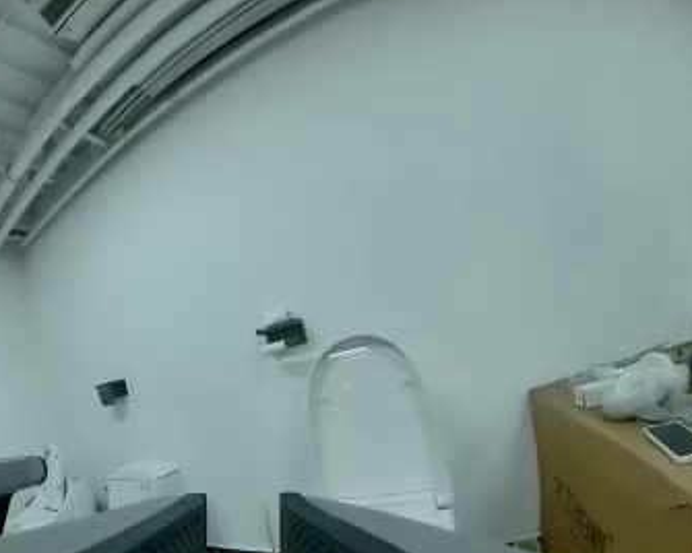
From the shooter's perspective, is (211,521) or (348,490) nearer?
(348,490)

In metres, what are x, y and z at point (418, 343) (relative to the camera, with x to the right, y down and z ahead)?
(0.259, 0.227, 1.124)

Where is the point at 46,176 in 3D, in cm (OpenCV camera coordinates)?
(-180.7, -77.0, 141.2)

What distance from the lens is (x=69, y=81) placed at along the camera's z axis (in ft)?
4.036

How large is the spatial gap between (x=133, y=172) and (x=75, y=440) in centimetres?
189.2

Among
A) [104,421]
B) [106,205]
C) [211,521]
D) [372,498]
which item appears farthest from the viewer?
[106,205]

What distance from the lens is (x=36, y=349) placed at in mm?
1640

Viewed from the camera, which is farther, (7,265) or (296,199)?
(7,265)

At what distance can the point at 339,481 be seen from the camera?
0.839 meters

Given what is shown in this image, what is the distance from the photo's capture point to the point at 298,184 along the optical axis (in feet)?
4.349

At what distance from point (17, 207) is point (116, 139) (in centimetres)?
93.2

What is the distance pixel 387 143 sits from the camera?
1271mm

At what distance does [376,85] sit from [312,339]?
3.582 ft

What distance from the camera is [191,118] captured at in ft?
5.056

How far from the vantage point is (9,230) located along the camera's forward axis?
153.1cm

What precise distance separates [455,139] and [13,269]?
3.183 meters

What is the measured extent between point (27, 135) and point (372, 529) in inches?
101.65

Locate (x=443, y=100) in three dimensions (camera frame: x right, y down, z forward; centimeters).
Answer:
(40.8, -69.5, 125.3)

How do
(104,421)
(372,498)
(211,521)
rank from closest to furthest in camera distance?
(372,498) → (211,521) → (104,421)

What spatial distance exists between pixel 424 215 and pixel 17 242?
3.089m

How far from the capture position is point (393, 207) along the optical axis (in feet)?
4.018

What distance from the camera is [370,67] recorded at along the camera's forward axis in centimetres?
134.7

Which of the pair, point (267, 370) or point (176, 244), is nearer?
point (267, 370)
